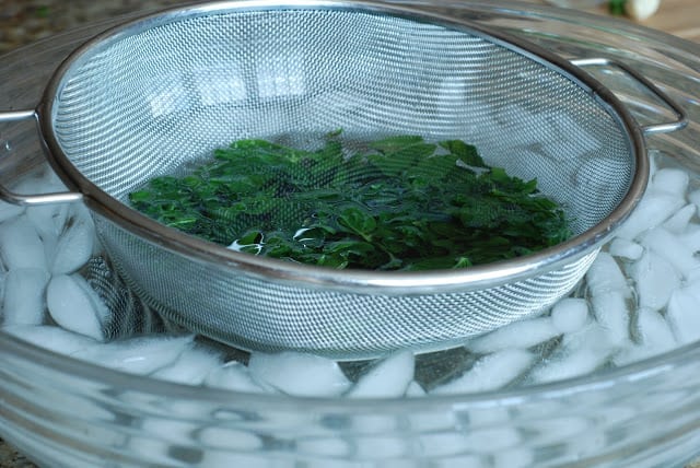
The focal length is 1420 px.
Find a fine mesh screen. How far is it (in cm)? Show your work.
Pixel: (298, 107)
Endpoints: (57, 129), (630, 177)
Size in the image = √((630 − 57)² + (177 − 129)²) = 575 px
Physical size ≈ 23.6 cm
Distance = focal length × physical size ÷ size in the image = 1420 × 23.6 ÷ 575 = 58.3 cm
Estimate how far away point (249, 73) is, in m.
0.617
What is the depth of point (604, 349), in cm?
47.4
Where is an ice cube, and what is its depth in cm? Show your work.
Pixel: (137, 353)
Endpoints: (73, 355), (190, 343)
Size in the image = √((190 − 73)² + (355 − 343)²) = 118 px
Physical size ≈ 3.8 cm
Distance = focal length × physical size ÷ size in the image = 1420 × 3.8 ÷ 118 = 45.7 cm
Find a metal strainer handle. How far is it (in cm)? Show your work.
Pixel: (650, 88)
Endpoints: (574, 59), (683, 127)
Size in the image = √((683 − 574)² + (127 − 59)²) = 128 px
Physical size ≈ 4.7 cm
Distance = focal length × physical size ÷ size in the image = 1420 × 4.7 ÷ 128 = 52.1 cm
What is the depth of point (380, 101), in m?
0.612
